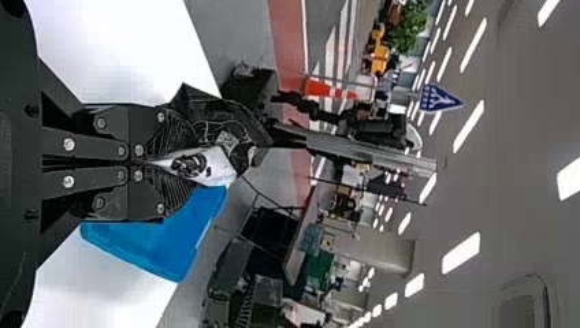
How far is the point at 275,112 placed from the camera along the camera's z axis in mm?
2248

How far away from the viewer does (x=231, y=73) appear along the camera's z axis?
2187 mm

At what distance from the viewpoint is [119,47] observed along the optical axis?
44.1 cm

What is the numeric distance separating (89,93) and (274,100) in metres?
1.76

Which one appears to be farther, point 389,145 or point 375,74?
point 375,74

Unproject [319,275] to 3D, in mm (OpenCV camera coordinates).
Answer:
(326, 1264, 3312)

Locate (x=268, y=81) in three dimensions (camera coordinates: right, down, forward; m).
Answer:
(-0.150, -0.571, 2.069)

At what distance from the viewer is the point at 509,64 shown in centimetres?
426.6

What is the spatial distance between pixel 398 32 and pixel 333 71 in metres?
6.20

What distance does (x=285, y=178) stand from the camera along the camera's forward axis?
4607mm

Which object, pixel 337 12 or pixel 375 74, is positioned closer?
pixel 337 12

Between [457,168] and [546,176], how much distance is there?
278.8 cm

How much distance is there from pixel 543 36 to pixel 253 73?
3.62 metres

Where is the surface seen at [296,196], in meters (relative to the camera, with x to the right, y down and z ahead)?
(0.110, 0.624, 5.562)

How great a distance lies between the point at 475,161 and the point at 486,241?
155.3 centimetres

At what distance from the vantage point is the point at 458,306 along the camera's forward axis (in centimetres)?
380.4

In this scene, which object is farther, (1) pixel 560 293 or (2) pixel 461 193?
(2) pixel 461 193

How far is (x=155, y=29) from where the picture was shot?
49.3 centimetres

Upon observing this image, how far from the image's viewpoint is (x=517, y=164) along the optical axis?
3.30 metres

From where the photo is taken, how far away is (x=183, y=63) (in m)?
0.58

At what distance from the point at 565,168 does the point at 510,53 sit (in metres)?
2.68

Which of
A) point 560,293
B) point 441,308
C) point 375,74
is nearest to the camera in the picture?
point 560,293

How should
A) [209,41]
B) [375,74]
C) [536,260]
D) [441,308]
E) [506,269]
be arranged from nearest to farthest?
[209,41] → [536,260] → [506,269] → [441,308] → [375,74]
